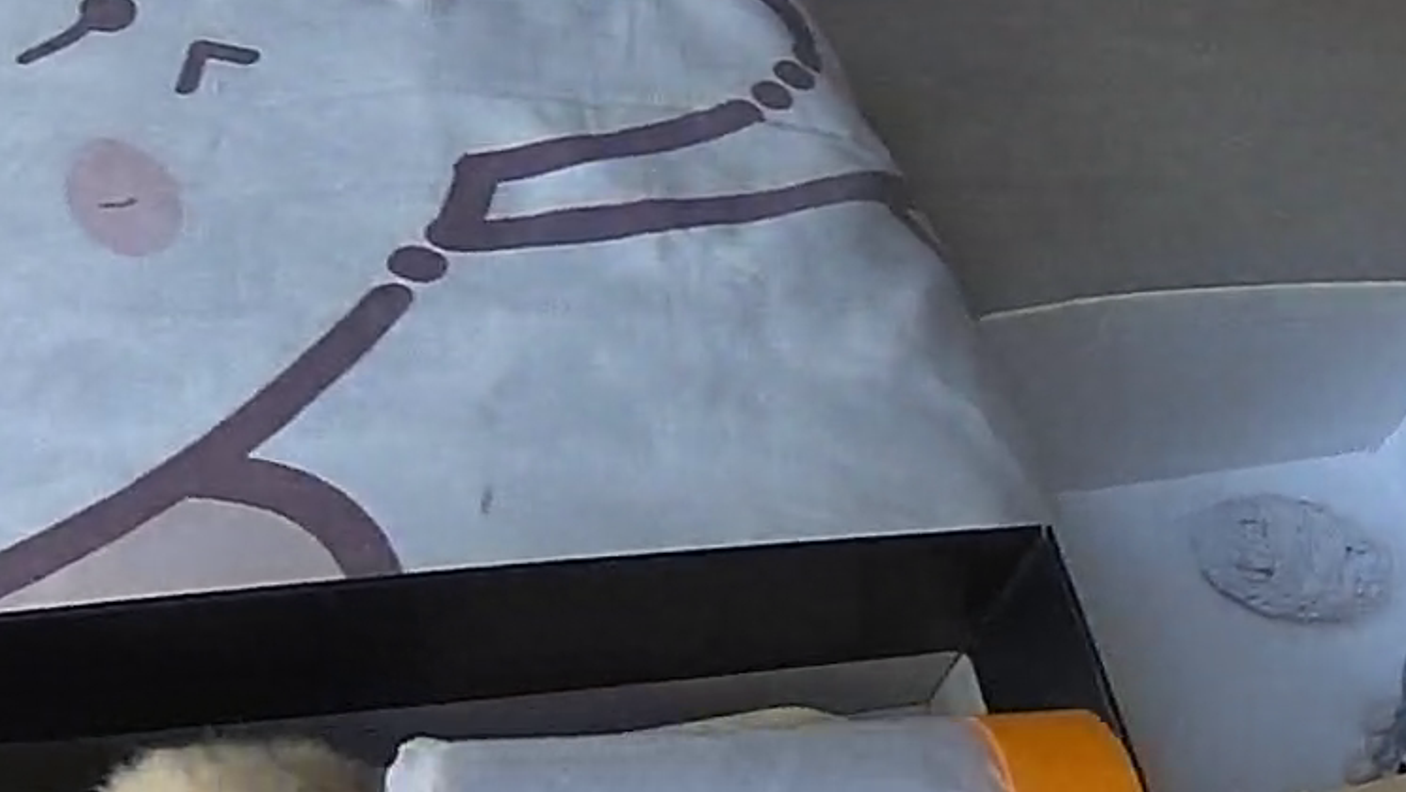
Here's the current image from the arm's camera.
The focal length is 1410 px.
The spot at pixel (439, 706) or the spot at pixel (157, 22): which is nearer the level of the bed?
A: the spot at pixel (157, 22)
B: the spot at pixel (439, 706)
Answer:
A
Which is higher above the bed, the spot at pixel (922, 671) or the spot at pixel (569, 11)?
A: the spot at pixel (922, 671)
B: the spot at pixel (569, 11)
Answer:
A
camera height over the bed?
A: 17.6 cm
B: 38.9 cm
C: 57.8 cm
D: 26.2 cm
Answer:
D
